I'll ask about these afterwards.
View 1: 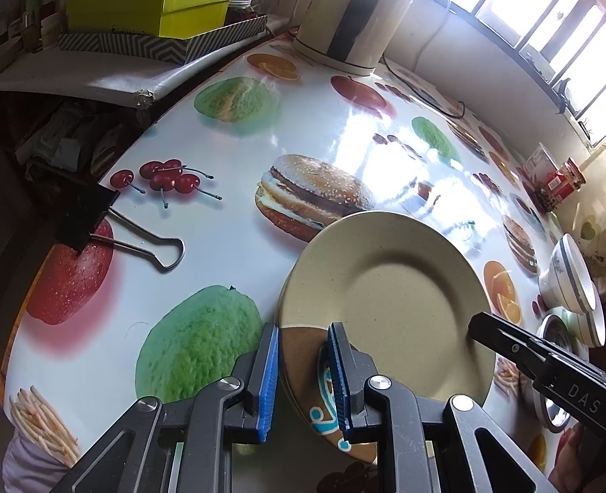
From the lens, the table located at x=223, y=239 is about 16.6 centimeters away.
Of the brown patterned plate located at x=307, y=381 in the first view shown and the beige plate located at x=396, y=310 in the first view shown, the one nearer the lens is the brown patterned plate.
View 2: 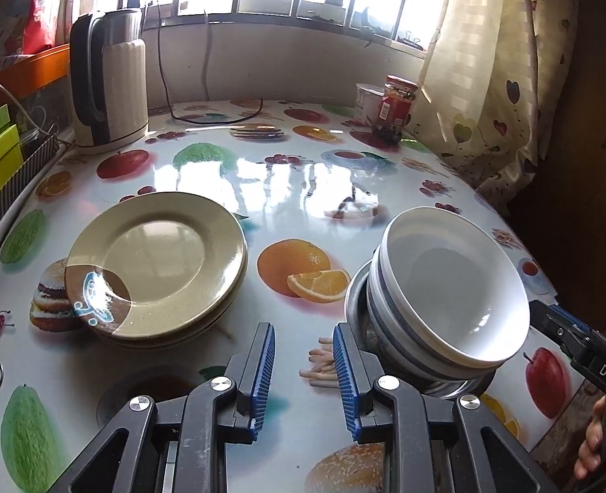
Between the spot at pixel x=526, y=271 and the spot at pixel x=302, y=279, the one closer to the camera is the spot at pixel x=302, y=279.
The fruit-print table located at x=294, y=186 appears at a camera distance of 32.5 centimeters.
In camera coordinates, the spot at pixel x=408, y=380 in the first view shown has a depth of 13.1 centimeters.
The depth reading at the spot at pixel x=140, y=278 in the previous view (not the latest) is 13.7 centimeters.
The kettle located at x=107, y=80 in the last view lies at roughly 26.8 centimeters from the camera.
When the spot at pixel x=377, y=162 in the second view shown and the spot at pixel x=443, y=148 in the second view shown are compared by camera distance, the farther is the spot at pixel x=443, y=148 in the second view shown.
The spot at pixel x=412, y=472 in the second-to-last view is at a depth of 4.1 centimeters.
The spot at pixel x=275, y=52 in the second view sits 53.3 centimeters from the camera.
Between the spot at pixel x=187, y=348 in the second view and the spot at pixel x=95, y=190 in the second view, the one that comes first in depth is the spot at pixel x=187, y=348 in the second view.
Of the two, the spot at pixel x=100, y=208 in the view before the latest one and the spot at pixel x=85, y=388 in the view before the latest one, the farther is the spot at pixel x=100, y=208 in the view before the latest one.
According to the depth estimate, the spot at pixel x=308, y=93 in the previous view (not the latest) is 28.0 centimeters from the camera.
